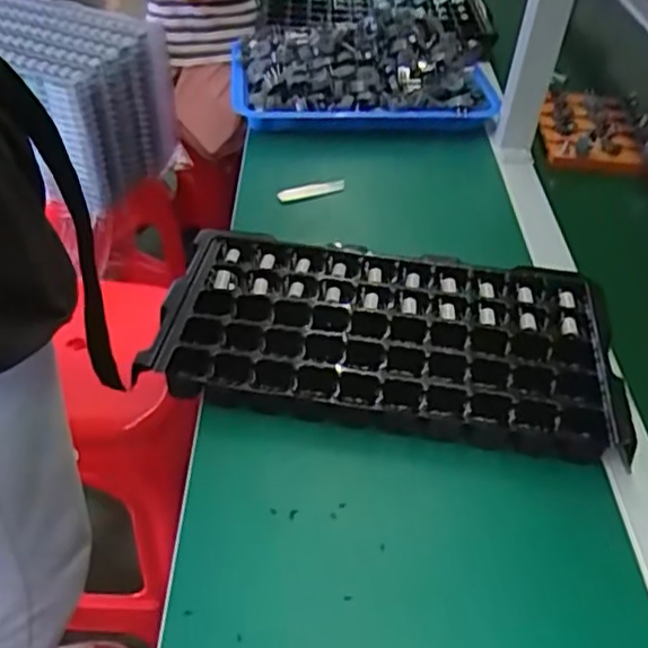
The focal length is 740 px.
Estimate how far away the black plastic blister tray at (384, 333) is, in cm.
60.8
